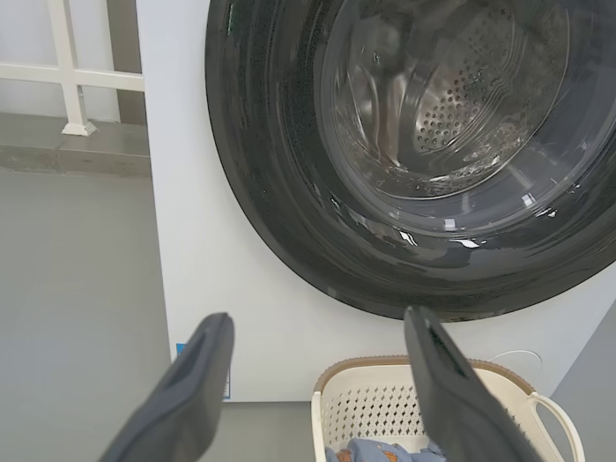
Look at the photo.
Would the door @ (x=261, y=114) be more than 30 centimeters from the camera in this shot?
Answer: yes
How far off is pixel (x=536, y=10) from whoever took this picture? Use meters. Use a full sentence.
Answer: In this image, the depth of pixel (x=536, y=10) is roughly 0.375 meters.
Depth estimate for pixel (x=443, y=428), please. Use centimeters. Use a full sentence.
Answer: The depth of pixel (x=443, y=428) is 8.1 centimeters.
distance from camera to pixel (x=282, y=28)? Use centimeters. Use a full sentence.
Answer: Pixel (x=282, y=28) sits 33.8 centimeters from the camera.
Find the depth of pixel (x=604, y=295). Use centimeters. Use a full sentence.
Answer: The range from the camera to pixel (x=604, y=295) is 53.1 centimeters.
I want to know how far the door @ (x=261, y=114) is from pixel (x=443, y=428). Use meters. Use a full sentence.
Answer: The vector from the door @ (x=261, y=114) to pixel (x=443, y=428) has a length of 0.323 meters.
